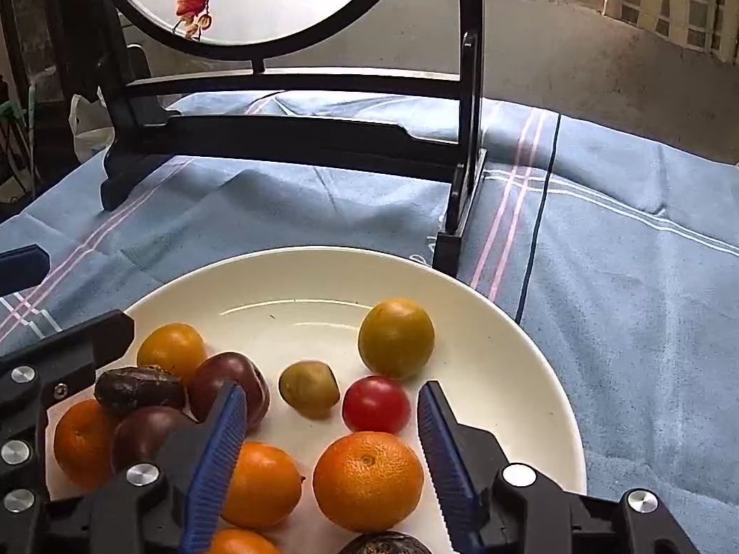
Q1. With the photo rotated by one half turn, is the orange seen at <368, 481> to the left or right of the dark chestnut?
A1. left

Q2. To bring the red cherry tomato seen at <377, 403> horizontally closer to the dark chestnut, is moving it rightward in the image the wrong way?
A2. yes

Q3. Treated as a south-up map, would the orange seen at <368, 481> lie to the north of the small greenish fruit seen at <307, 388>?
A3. yes

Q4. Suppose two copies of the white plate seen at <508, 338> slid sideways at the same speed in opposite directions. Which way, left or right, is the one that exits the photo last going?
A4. left

